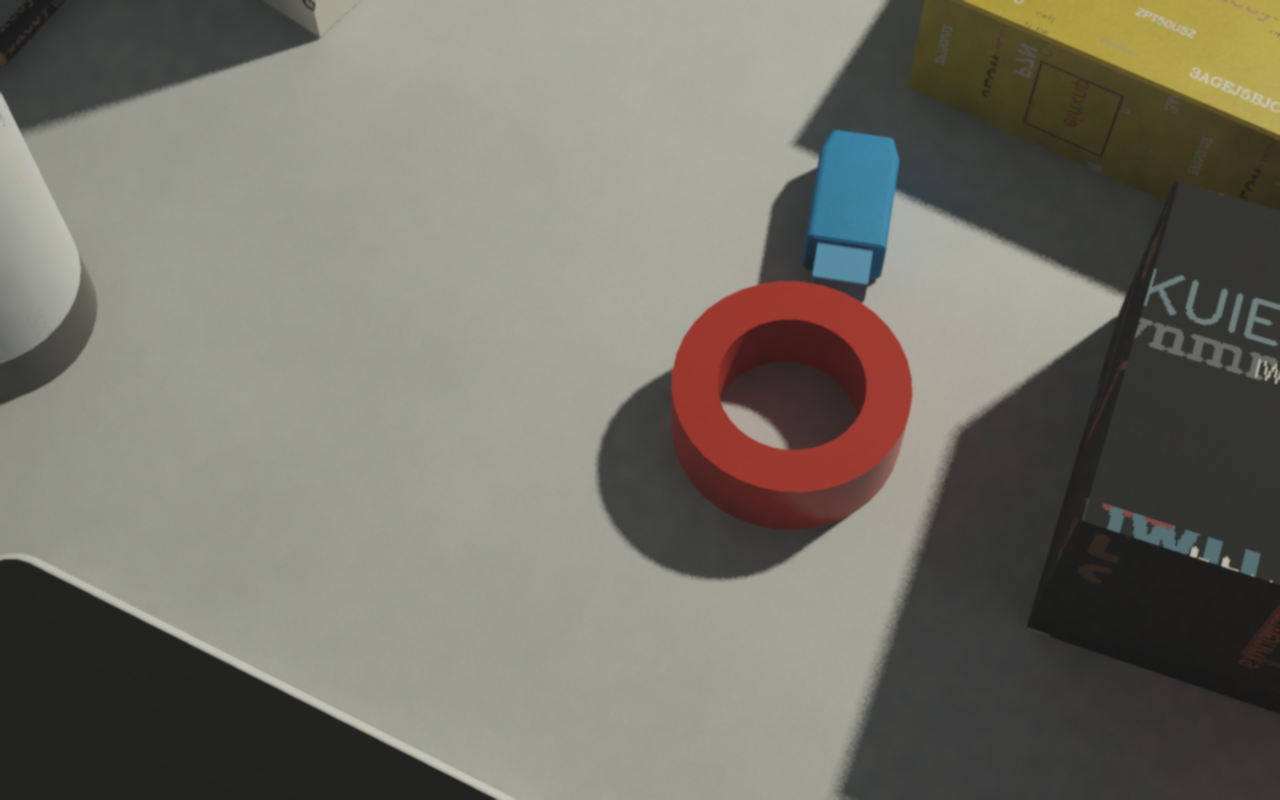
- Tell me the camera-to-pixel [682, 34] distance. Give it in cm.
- 46.8 centimetres
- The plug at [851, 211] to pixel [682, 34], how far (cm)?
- 7.5 centimetres
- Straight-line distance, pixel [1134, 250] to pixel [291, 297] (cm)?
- 19.7 centimetres
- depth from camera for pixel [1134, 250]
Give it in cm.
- 43.7 centimetres
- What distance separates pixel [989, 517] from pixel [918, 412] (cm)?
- 2.9 centimetres
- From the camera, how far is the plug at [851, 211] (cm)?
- 42.5 centimetres
